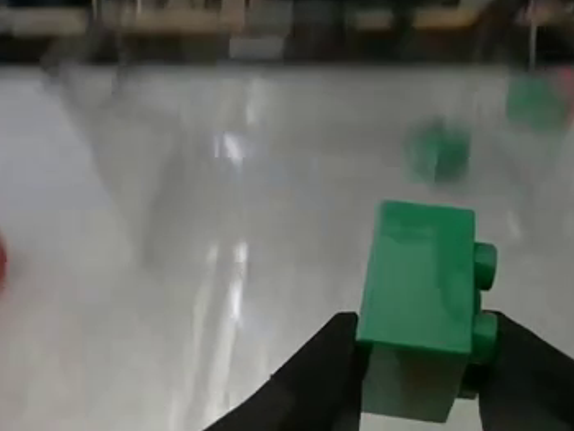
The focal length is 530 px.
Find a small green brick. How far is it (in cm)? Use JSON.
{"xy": [422, 305], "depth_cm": 9.0}
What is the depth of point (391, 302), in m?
0.091
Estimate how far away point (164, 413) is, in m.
0.220
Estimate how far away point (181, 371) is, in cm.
23.6
